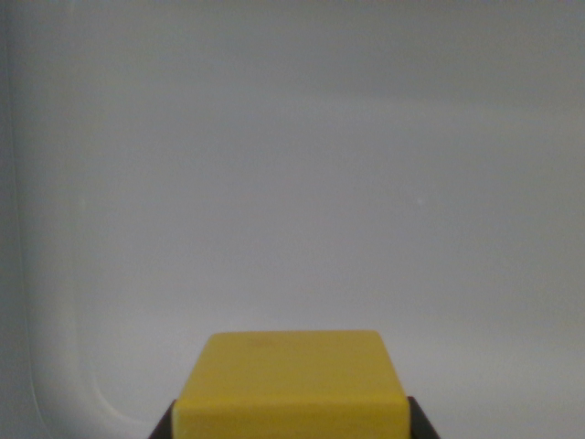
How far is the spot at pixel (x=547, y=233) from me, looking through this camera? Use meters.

0.398 meters

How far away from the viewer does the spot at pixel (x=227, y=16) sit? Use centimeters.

38.2 centimeters

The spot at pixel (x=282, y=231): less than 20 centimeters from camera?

no

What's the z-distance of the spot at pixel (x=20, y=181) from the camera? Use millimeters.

391 millimeters

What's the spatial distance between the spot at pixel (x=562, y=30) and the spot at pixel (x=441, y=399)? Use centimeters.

27.1 centimeters

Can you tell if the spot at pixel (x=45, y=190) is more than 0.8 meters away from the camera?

no

